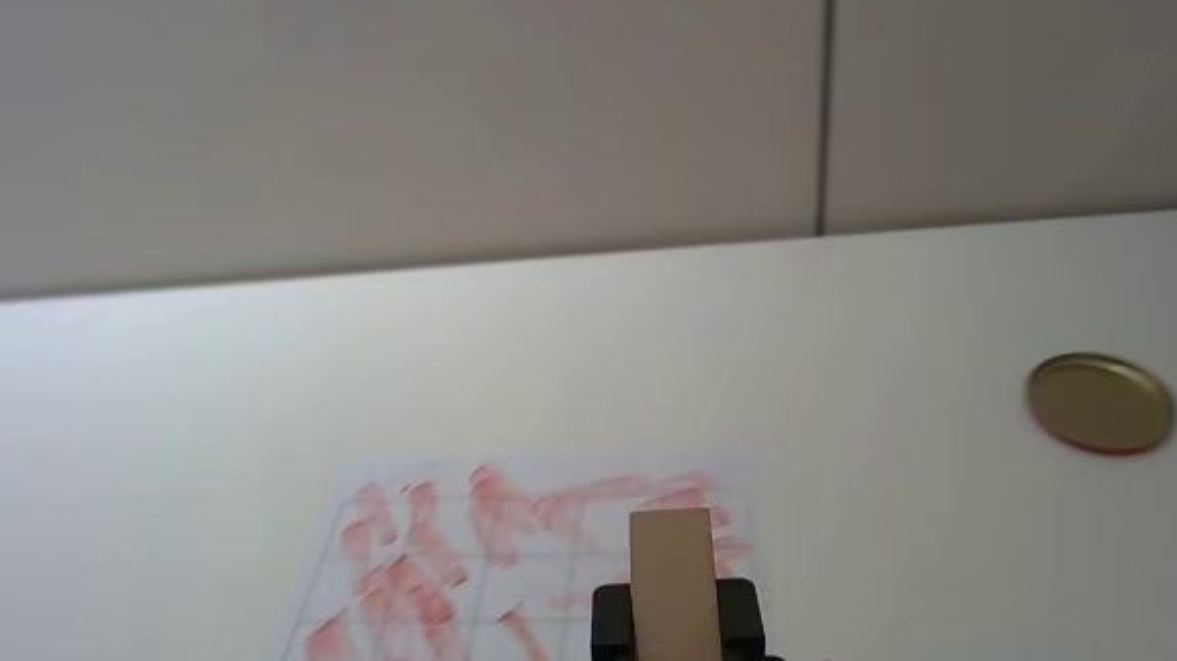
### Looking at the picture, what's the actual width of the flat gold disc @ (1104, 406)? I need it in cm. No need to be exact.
7 cm

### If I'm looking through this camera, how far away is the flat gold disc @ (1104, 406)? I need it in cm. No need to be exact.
38 cm

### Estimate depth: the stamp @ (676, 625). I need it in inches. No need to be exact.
6 in

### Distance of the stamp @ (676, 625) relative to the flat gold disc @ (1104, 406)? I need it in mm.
309 mm

